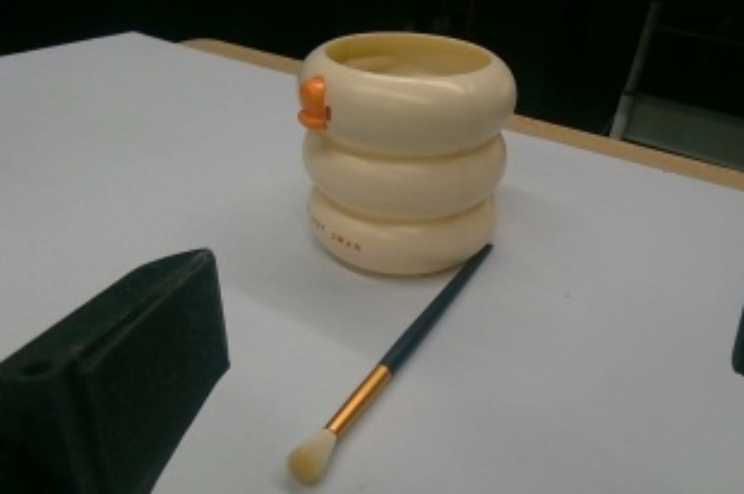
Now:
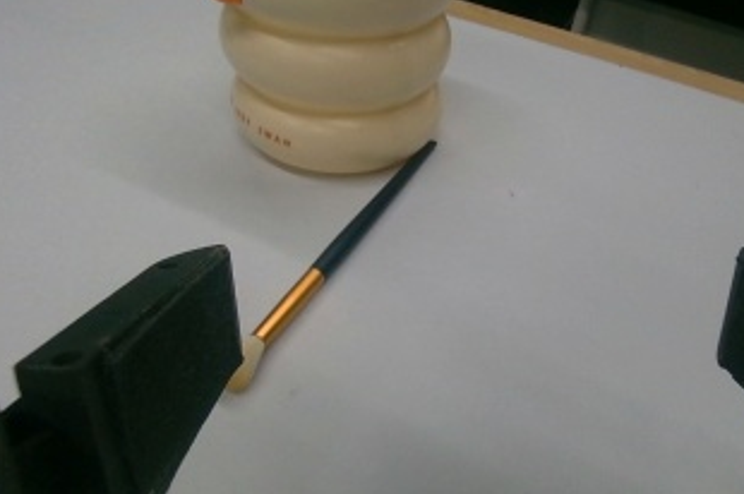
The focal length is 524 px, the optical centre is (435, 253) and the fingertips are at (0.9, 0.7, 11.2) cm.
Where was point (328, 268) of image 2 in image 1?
[394, 365]
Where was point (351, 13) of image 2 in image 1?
[420, 136]
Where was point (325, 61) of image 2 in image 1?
[394, 176]
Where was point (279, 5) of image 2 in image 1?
[358, 131]
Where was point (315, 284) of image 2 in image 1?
[383, 380]
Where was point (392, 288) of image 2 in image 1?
[455, 386]
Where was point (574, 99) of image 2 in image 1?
[621, 203]
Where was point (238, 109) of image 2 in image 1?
[315, 217]
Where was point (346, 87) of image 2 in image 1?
[414, 198]
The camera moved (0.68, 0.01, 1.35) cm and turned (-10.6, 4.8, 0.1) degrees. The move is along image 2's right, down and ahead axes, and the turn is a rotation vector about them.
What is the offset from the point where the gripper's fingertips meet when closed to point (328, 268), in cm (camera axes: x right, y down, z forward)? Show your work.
In image 1: (394, 365)
Lens distortion: small
Corrected for the turn = (394, 365) rotated by (10.6, -4.8, -0.1) degrees = (351, 267)
Parallax in x = 351 − 328 = 23 px
Pixels from centre = 351 − 435 = -84 px
Depth = (focal length × move right − pixels from centre × move ahead) / parallax = (524 × 0.68 − (-84) × 1.35) / 23 = (356.32 − (-113.4)) / 23 = 469.72 / 23 = 20.4 cm
Right of the camera = (x − centre x) × depth / focal length = (328 − 435) × 20.4 / 524 = -4.2 cm
Down from the camera = (y − centre y) × depth / focal length = (268 − 253) × 20.4 / 524 = 0.6 cm
Offset = (right, down, depth) − fingertips = (-4.2, 0.6, 20.4) − (0.9, 0.7, 11.2) = (-5.1, -0.1, 9.2) cm
Would the fingertips close on that exact spot? no
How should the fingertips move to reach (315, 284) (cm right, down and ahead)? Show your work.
In image 1: (383, 380)
Lens distortion: small
Corrected for the turn = (383, 380) rotated by (10.6, -4.8, -0.1) degrees = (340, 282)
Parallax in x = 340 − 315 = 25 px
Pixels from centre = 340 − 435 = -95 px
Depth = (focal length × move right − pixels from centre × move ahead) / parallax = (524 × 0.68 − (-95) × 1.35) / 25 = (356.32 − (-128.25)) / 25 = 484.57 / 25 = 19.4 cm
Right of the camera = (x − centre x) × depth / focal length = (315 − 435) × 19.4 / 524 = -4.4 cm
Down from the camera = (y − centre y) × depth / focal length = (284 − 253) × 19.4 / 524 = 1.1 cm
Offset = (right, down, depth) − fingertips = (-4.4, 1.1, 19.4) − (0.9, 0.7, 11.2) = (-5.3, 0.4, 8.2) cm
Would the fingertips close on that exact spot? no
